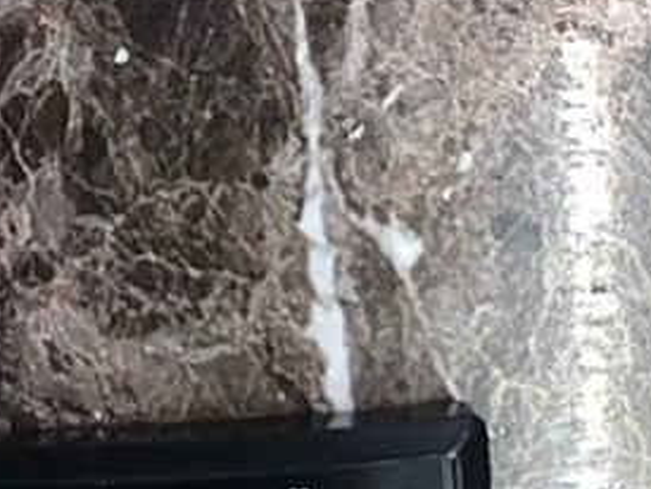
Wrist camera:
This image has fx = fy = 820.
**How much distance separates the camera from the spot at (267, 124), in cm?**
Roughly 14.2 cm from the viewpoint.

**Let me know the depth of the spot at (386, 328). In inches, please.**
That's 5.5 in.

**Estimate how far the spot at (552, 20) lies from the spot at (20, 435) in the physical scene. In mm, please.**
They're about 123 mm apart.

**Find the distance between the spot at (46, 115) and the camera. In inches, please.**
The spot at (46, 115) sits about 5.6 in away.

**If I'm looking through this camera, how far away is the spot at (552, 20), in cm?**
I'd estimate 14.3 cm.

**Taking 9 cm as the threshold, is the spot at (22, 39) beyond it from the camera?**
yes

